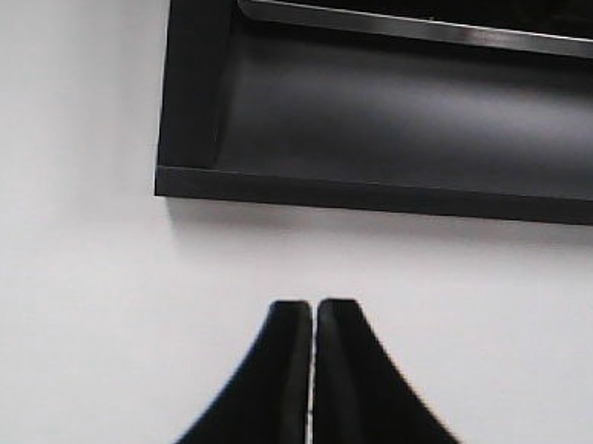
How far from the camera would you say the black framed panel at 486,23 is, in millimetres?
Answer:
541mm
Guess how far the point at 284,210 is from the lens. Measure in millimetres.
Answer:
568mm
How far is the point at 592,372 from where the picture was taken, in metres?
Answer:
0.668m
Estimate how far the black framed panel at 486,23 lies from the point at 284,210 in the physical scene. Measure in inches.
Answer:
8.0in
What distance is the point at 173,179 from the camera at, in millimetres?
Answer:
472mm
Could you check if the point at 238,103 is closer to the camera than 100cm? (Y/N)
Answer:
Y
